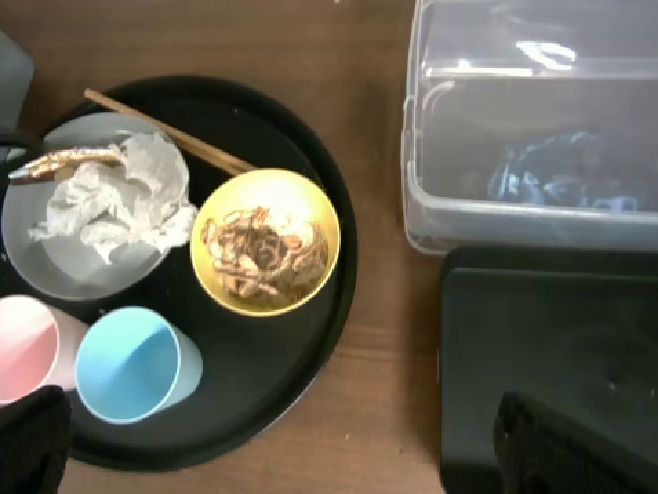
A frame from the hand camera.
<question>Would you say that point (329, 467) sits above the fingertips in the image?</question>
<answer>No.</answer>
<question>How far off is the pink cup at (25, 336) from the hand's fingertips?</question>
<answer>The separation between the fingertips and the pink cup at (25, 336) measures 326 mm.</answer>
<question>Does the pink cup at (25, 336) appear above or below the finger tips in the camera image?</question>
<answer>In the camera image, the pink cup at (25, 336) is above the finger tips.</answer>
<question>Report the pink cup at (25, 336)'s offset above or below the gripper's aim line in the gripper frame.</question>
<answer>In gripper coordinates, the vertical correction needed to align with the pink cup at (25, 336) is 137 mm down.</answer>
